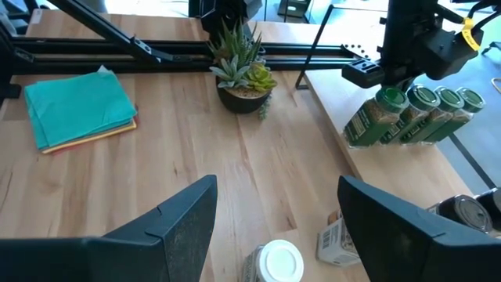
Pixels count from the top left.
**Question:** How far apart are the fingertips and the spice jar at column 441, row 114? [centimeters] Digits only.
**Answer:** 39.1

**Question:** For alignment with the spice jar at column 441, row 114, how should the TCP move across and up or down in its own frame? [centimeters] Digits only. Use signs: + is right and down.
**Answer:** [27.2, 4.1]

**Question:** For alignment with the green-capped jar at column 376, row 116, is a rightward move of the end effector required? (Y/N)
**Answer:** Y.

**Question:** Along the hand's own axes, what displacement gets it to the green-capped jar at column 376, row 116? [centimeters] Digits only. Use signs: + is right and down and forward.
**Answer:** [16.7, 4.0, 26.3]

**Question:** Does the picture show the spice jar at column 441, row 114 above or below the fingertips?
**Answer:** Above.

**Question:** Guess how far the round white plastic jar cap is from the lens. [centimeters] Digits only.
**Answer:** 24.0

